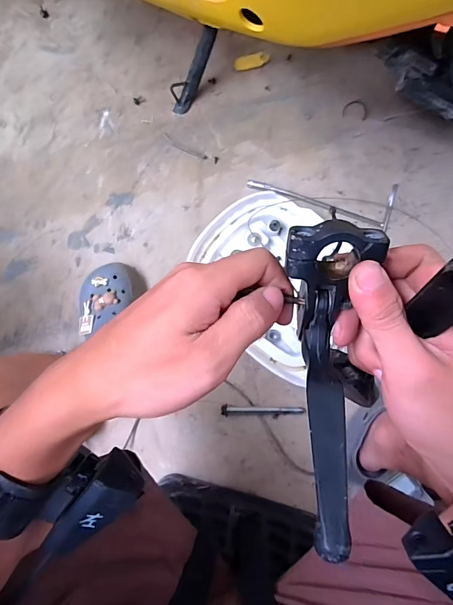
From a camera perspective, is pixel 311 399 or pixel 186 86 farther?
pixel 186 86

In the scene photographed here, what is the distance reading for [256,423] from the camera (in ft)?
2.279

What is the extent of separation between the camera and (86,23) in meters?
0.835

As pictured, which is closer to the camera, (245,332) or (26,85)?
(245,332)

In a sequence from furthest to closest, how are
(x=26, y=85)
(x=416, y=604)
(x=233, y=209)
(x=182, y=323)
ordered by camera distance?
(x=26, y=85) > (x=233, y=209) > (x=416, y=604) > (x=182, y=323)

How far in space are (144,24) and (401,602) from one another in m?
1.029

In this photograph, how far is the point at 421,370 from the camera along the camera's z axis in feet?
0.607

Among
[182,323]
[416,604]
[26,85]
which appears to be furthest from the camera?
[26,85]

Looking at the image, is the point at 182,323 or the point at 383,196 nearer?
the point at 182,323

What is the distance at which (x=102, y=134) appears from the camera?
79.8 centimetres

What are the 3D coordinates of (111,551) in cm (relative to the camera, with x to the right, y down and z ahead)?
(-10.0, 21.6, 33.7)

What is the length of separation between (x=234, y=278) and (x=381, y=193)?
67.4 cm

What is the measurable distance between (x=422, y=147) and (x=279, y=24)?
0.384m

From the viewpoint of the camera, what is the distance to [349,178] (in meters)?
0.767

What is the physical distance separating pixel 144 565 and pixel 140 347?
0.292 m

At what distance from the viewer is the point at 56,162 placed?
2.585 feet

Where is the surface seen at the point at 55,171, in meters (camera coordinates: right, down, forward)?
(-0.346, -0.265, 0.784)

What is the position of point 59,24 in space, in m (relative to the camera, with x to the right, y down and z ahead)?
(-0.359, -0.597, 0.834)

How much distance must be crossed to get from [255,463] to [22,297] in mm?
534

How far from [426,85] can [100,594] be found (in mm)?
752

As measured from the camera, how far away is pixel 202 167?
785 mm

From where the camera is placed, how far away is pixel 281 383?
27.77 inches

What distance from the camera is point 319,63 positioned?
802 mm
